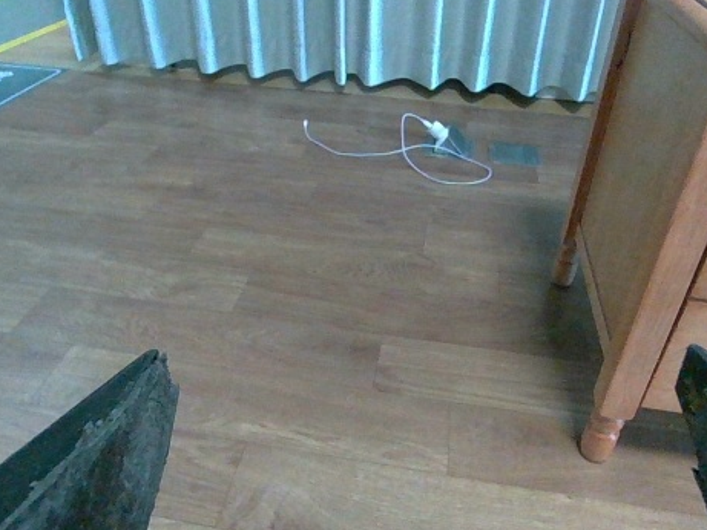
What's the camera's distance to pixel (236, 250)?

around 109.1 cm

What's the camera's distance to pixel (114, 271)?

around 103.0 cm

What's the camera's distance to pixel (413, 51)?

around 173.0 cm

What's the camera's distance to pixel (68, 512)?

around 7.3 cm

What's the camera's distance to pixel (236, 141)?

around 146.3 cm

What's the camera's distance to pixel (548, 316)?

around 97.5 cm

What's the distance to pixel (9, 218) from the camera position?

around 115.3 cm

Straight-line distance, pixel (9, 218) to pixel (114, 271)?

around 29.3 cm

